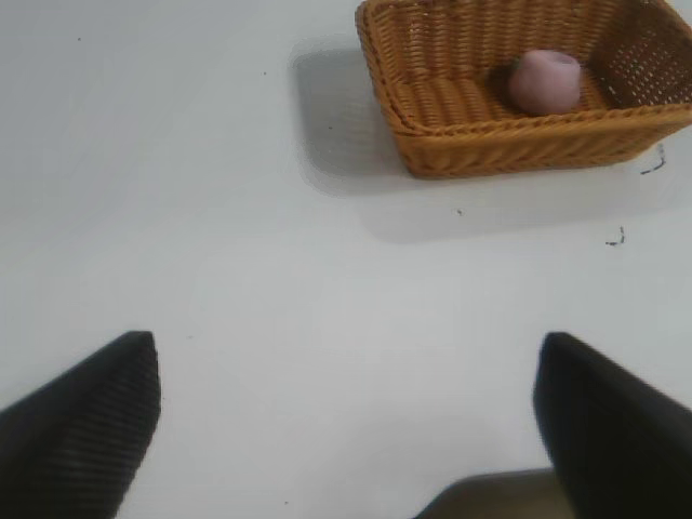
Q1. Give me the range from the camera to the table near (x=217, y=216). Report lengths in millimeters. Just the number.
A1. 414

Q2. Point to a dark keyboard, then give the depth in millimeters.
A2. not in view

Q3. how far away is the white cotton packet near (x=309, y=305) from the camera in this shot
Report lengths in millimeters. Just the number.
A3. no white cotton packet visible

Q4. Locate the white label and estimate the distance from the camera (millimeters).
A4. no white label in this image

